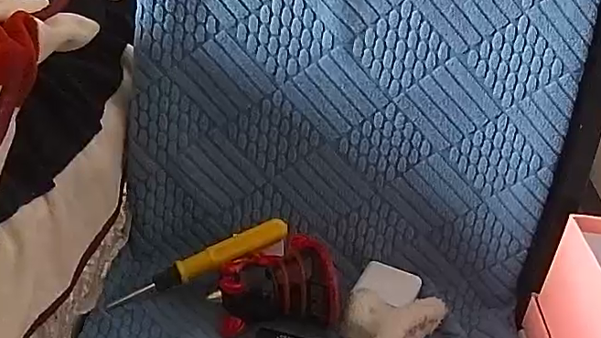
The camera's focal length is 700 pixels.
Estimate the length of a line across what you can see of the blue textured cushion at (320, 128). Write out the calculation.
Real size ≈ 33.9 cm
Opposite edges: (136, 95), (553, 170)
Size in the image = √((553 - 136)² + (170 - 95)²) = 424 px
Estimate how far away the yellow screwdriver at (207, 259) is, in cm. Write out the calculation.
Real size ≈ 15.4 cm
Opposite edges: (106, 304), (286, 225)
Size in the image = √((286 - 106)² + (304 - 225)²) = 197 px
Depth = focal length · real size / size in the image = 700 · 15.4 / 197 = 54.7 cm
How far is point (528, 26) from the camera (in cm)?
46.2
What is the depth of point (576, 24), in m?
0.450
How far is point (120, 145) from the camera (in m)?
0.532
